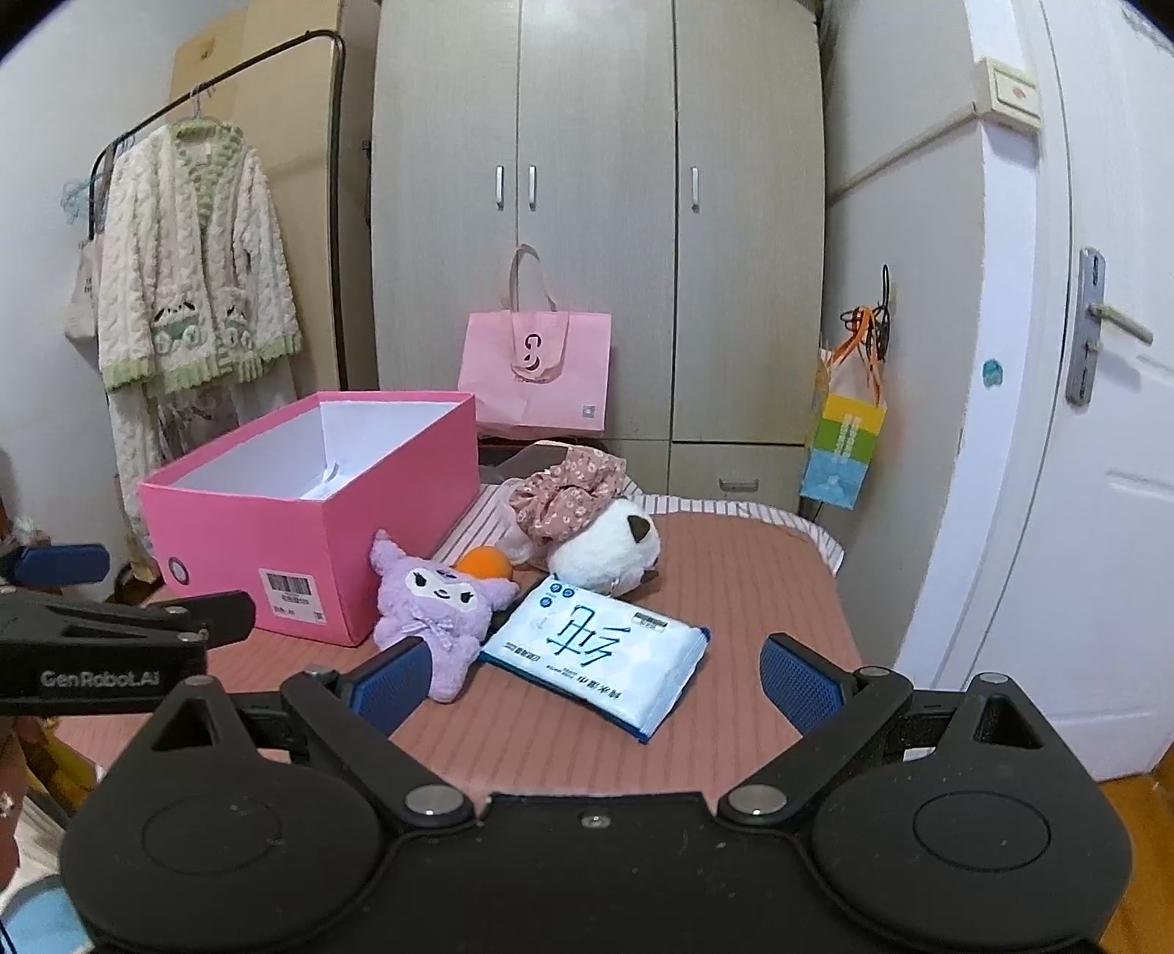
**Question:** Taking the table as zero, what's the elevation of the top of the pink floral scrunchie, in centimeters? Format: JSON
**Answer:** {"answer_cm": 10.5}

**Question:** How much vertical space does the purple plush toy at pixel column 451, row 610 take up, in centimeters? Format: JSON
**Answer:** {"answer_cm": 5.6}

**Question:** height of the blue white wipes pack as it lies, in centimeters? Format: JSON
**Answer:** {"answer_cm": 3.3}

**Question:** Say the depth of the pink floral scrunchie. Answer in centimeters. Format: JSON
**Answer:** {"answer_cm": 40.2}

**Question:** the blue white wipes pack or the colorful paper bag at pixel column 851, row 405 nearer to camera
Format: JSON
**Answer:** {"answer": "blue white wipes pack"}

